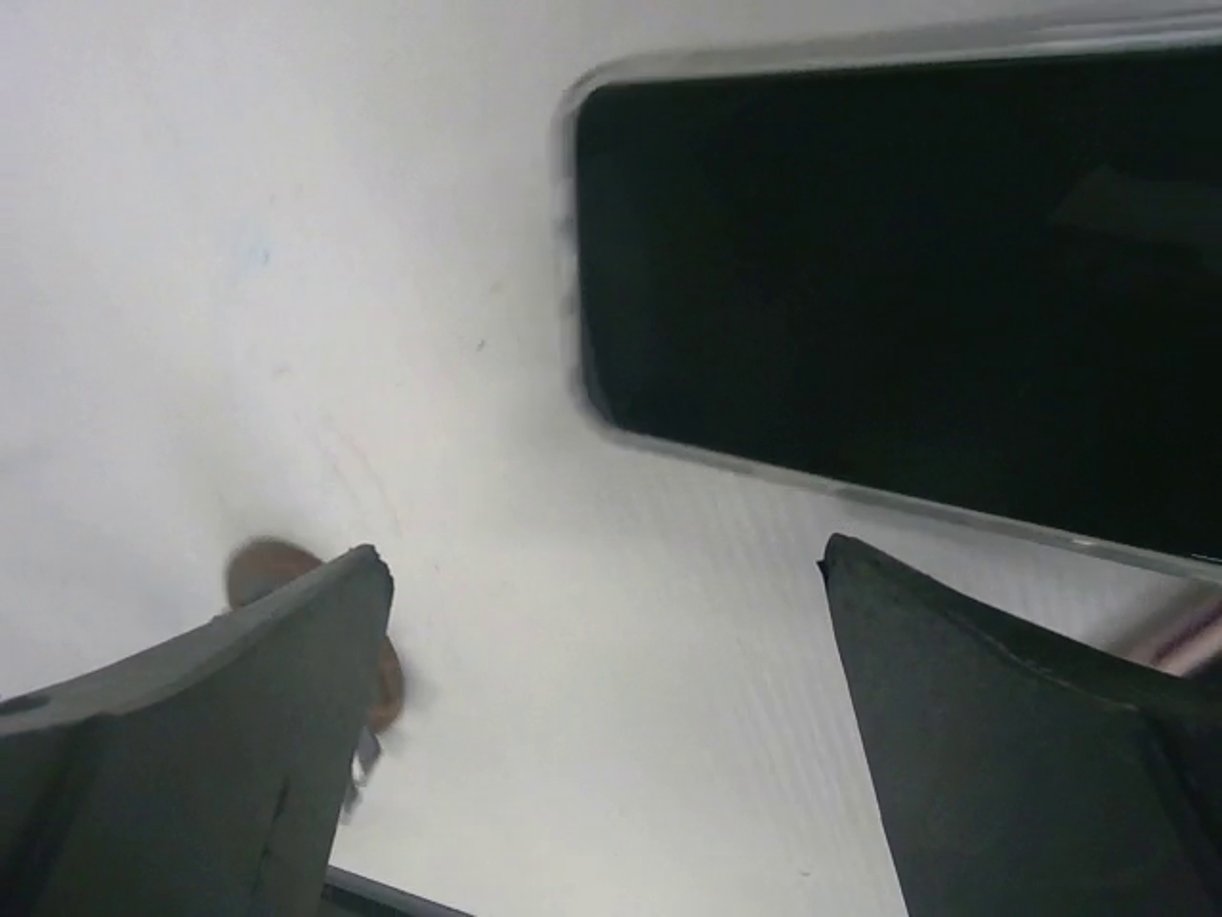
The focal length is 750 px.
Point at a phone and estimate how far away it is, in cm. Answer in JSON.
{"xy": [923, 281], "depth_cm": 11.9}
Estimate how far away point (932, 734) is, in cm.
10.1
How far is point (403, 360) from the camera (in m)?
0.203
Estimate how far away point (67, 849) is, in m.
0.062
